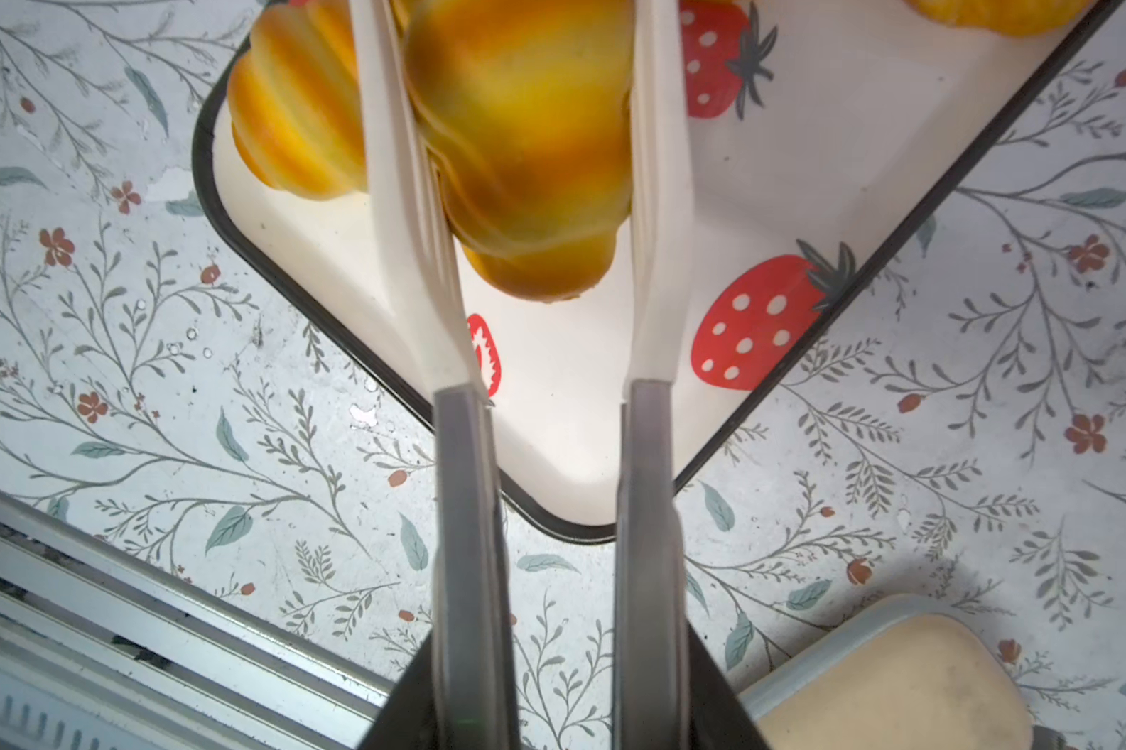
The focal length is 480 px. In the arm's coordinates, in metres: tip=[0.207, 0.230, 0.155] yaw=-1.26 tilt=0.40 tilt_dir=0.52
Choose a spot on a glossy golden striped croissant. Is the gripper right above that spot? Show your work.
Glossy golden striped croissant: pixel (521, 115)
Going straight down, the gripper lands at: (591, 452)
Offset right in the picture ≈ -0.010 m
Offset up in the picture ≈ 0.096 m
Picture right, in the arm's axes = (cos(yaw), sin(yaw)) = (cos(-1.26), sin(-1.26)) = (0.306, -0.952)
Picture up, in the arm's axes = (-sin(yaw), cos(yaw)) = (0.952, 0.306)
Move = offset right × picture right + offset up × picture up = -0.010 × (0.306, -0.952) + 0.096 × (0.952, 0.306) = (0.088, 0.039) m
Goal = tip + move = (0.207, 0.230) + (0.088, 0.039) = (0.295, 0.269) m
Distance to move = √(0.088² + 0.039²) = 0.096 m
Lined up (within 0.02 m)? 0.096 ≥ 0.02, so no
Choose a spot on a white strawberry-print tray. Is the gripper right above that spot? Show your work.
White strawberry-print tray: pixel (847, 152)
Going straight down, the gripper lands at: (591, 452)
Offset right in the picture ≈ 0.111 m
Offset up in the picture ≈ 0.128 m
Picture right, in the arm's axes = (cos(yaw), sin(yaw)) = (cos(-1.26), sin(-1.26)) = (0.306, -0.952)
Picture up, in the arm's axes = (-sin(yaw), cos(yaw)) = (0.952, 0.306)
Move = offset right × picture right + offset up × picture up = 0.111 × (0.306, -0.952) + 0.128 × (0.952, 0.306) = (0.156, -0.067) m
Goal = tip + move = (0.207, 0.230) + (0.156, -0.067) = (0.363, 0.163) m
Distance to move = √(0.156² + (-0.067)²) = 0.170 m
Lined up (within 0.02 m)? 0.170 ≥ 0.02, so no
